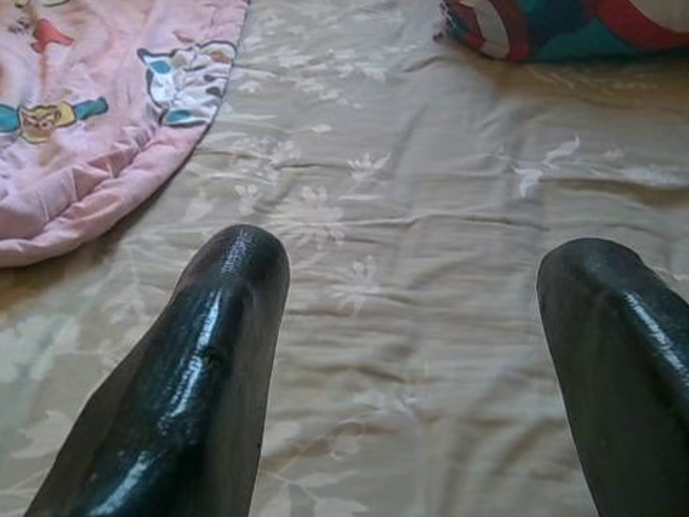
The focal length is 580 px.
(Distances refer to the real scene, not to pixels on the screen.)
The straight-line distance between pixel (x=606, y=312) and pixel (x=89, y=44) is 826 mm.
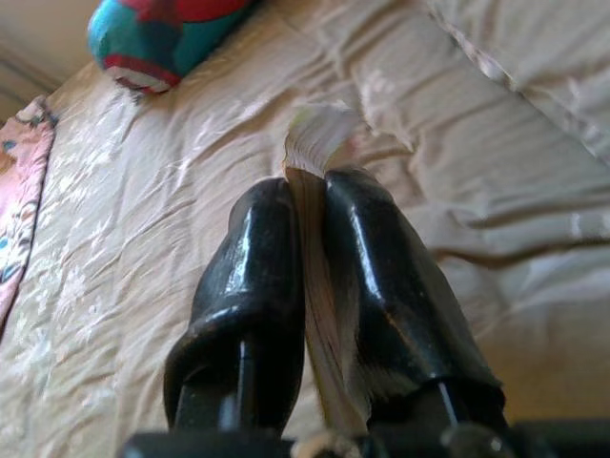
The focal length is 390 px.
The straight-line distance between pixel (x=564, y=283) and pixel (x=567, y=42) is 173 mm.
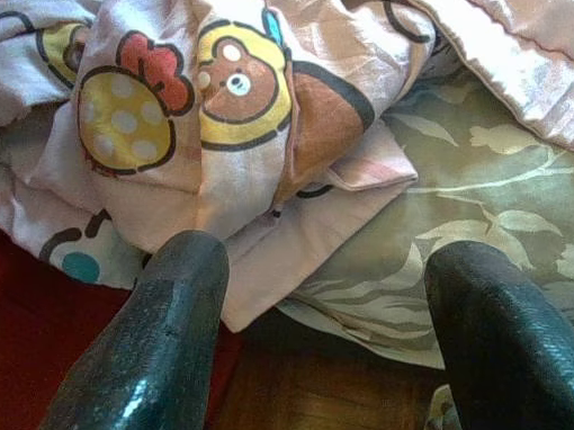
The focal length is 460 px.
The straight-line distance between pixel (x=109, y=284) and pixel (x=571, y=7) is 362 mm.
